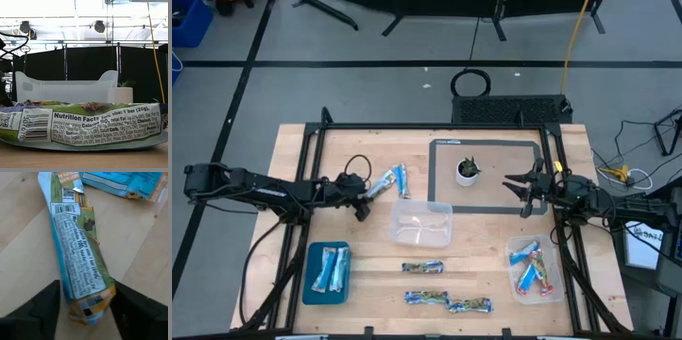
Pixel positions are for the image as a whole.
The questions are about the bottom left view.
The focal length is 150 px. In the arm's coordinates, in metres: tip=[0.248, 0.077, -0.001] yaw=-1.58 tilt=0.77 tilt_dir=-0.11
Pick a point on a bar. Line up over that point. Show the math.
Bar: at (76, 246)
Where the gripper would land: (83, 284)
Offset right in the picture ≈ -0.006 m
Offset up in the picture ≈ 0.021 m
Picture right, in the arm's axes = (cos(yaw), sin(yaw)) = (cos(-1.58), sin(-1.58)) = (-0.009, -1.000)
Picture up, in the arm's axes = (-sin(yaw), cos(yaw)) = (1.000, -0.009)
Move = offset right × picture right + offset up × picture up = -0.006 × (-0.009, -1.000) + 0.021 × (1.000, -0.009) = (0.021, 0.006) m
Target = tip + move = (0.248, 0.077) + (0.021, 0.006) = (0.269, 0.083) m
Distance to move = √(0.021² + 0.006²) = 0.022 m
Already lined up (within 0.02 m)? 0.022 ≥ 0.02, so no
